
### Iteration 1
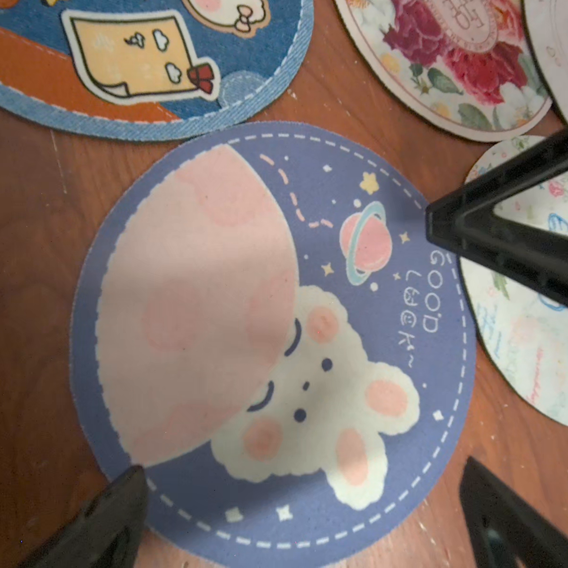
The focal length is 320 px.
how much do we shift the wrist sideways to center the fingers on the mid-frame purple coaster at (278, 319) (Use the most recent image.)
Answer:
Left: 0.012 metres.

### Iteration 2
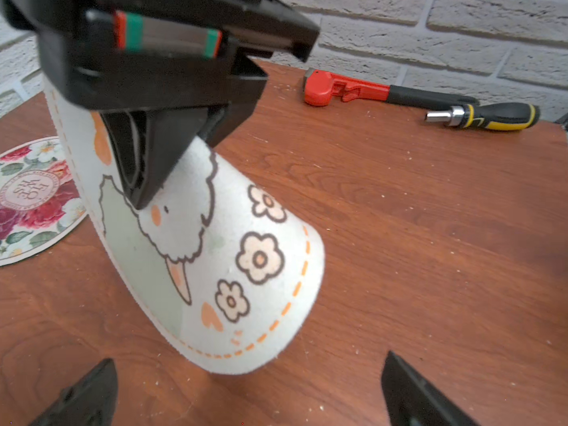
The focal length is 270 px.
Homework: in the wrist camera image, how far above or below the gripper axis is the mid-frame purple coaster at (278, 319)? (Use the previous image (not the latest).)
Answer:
Up: 0.016 metres.
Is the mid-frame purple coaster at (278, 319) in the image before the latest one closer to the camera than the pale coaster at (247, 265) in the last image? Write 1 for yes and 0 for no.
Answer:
0
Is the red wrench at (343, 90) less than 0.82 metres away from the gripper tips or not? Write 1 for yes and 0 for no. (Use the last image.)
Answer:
1
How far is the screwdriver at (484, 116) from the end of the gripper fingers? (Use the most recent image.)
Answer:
0.380 metres.
